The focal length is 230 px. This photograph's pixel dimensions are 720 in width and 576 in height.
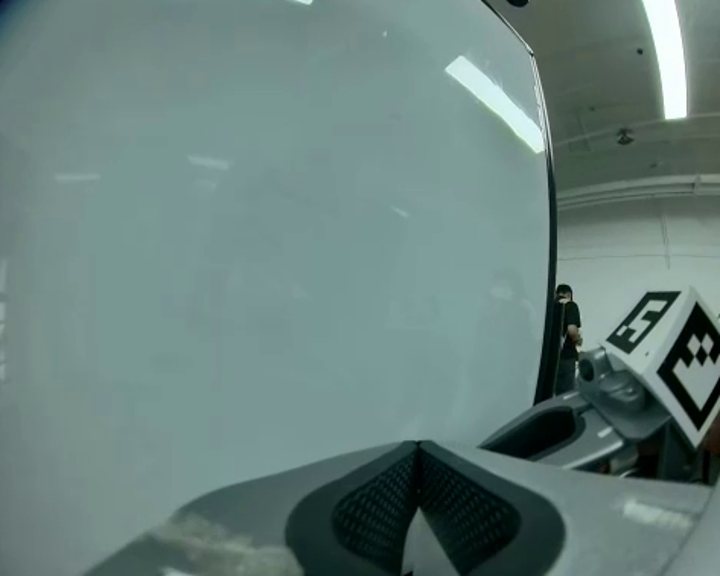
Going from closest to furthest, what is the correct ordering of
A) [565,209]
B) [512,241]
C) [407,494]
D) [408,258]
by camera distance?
[407,494] < [408,258] < [512,241] < [565,209]

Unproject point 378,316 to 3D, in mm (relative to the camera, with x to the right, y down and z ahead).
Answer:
(11, 17, 135)

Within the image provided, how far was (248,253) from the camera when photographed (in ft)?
0.35

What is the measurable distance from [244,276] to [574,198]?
3.14 metres

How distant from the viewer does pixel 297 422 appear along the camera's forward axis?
110 mm

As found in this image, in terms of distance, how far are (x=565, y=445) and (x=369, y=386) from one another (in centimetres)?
12.3

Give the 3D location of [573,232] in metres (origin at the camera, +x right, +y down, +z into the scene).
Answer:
(2.342, -0.723, 1.910)

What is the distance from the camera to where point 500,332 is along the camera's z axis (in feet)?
0.61

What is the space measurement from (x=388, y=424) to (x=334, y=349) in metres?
0.07

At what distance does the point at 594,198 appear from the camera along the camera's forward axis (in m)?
1.69

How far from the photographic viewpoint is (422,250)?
15.1cm

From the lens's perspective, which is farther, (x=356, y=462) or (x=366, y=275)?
(x=366, y=275)

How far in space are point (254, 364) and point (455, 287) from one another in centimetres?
14.1

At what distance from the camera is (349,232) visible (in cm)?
12.8

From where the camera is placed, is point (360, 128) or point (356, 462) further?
point (360, 128)

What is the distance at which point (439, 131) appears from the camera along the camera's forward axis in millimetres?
161

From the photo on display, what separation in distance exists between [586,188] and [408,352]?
307.6 centimetres

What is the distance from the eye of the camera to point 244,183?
106mm

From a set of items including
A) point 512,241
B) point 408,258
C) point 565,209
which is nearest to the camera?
point 408,258

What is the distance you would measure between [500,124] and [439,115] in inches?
4.02

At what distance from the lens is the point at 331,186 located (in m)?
0.12

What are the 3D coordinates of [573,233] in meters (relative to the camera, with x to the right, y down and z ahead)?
(2.345, -0.706, 1.913)

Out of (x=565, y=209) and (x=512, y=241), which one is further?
(x=565, y=209)
